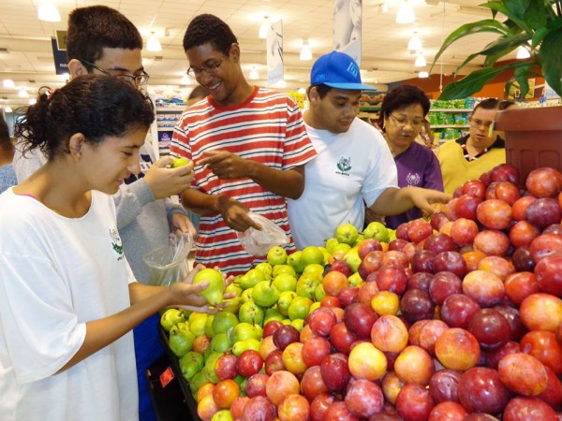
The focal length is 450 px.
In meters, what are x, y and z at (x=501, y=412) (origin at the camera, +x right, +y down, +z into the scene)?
(0.38, 0.35, 0.77)

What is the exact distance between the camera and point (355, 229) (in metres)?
1.97

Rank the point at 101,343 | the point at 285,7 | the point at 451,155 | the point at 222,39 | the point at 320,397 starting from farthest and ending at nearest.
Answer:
the point at 285,7
the point at 451,155
the point at 222,39
the point at 101,343
the point at 320,397

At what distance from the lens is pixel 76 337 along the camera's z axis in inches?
46.2

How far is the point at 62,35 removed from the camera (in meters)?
6.73

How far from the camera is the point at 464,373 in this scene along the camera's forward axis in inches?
32.2

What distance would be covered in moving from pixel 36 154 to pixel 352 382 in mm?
1261

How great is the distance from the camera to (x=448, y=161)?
395cm

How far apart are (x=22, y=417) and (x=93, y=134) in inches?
32.4

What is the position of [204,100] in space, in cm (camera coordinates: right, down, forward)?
(-40, -58, 235)

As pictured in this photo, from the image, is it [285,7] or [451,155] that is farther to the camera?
[285,7]

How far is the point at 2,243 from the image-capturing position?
1095 millimetres

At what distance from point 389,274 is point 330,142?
144 centimetres

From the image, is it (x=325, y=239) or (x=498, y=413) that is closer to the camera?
(x=498, y=413)

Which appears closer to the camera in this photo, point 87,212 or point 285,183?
point 87,212

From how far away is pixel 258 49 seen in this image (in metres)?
13.0

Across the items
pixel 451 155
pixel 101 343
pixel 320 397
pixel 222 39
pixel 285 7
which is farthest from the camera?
pixel 285 7

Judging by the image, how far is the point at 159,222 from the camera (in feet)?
6.59

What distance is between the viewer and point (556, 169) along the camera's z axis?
110 cm

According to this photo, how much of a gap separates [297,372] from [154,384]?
0.88 meters

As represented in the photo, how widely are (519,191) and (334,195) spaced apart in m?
1.27

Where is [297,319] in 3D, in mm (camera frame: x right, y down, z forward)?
(53, 350, 1438)

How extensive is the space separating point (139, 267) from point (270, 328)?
753mm
